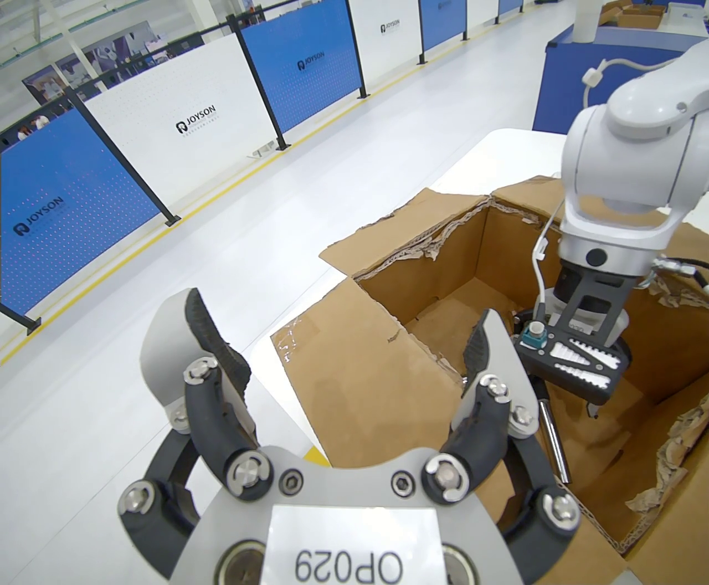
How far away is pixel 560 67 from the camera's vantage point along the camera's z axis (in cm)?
78.4

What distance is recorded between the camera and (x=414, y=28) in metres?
3.18

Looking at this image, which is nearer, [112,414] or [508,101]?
[112,414]

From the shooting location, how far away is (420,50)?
11.264 feet

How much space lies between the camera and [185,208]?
244.5 centimetres

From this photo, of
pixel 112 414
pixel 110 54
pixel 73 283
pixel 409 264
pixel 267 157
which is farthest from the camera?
pixel 110 54

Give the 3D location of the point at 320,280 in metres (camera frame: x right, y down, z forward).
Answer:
(-0.113, -0.084, 1.473)

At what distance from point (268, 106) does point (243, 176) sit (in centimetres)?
72.3

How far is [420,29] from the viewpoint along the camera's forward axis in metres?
3.26

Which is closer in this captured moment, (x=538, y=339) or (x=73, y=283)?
(x=538, y=339)

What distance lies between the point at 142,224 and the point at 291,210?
1379mm

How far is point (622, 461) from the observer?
0.820 feet

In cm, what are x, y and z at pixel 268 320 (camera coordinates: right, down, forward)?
(-37.9, 12.9, 138.9)

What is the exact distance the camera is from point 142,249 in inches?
87.28

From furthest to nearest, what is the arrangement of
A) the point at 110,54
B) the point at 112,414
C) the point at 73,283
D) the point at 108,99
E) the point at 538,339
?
the point at 110,54
the point at 73,283
the point at 108,99
the point at 112,414
the point at 538,339

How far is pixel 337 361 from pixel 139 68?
2.78 m

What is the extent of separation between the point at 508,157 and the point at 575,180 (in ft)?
1.95

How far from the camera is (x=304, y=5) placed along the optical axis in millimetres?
2400

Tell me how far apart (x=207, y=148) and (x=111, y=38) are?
416.2 cm

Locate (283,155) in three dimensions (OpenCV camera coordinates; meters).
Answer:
(-0.581, -1.427, 2.670)

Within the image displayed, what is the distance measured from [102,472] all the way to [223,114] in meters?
2.68

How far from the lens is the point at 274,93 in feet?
8.26
